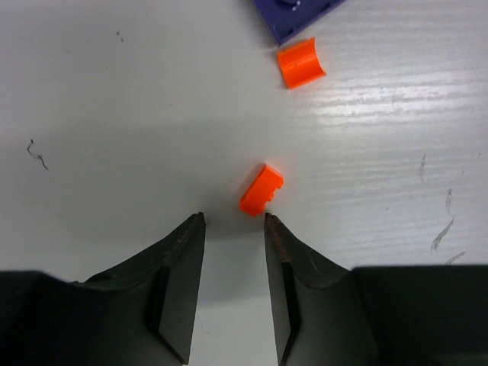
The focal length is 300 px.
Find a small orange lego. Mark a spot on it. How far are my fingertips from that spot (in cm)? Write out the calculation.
Where the fingertips would meet: at (233, 220), depth ≈ 14.9 cm
Small orange lego: at (268, 181), depth ≈ 14.1 cm
Forward = object depth - fingertip depth = 14.1 - 14.9 = -0.8 cm
Right of the fingertips ≈ 1.7 cm
Down from the fingertips ≈ -2.0 cm
Distance = √(forward² + right² + down²) = √((-0.8)² + 1.7² + (-2.0)²) = 2.7 cm
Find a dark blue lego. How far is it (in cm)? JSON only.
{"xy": [287, 17], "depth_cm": 11.7}
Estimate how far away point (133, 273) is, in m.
0.076
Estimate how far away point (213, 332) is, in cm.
17.3
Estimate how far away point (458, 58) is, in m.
0.127
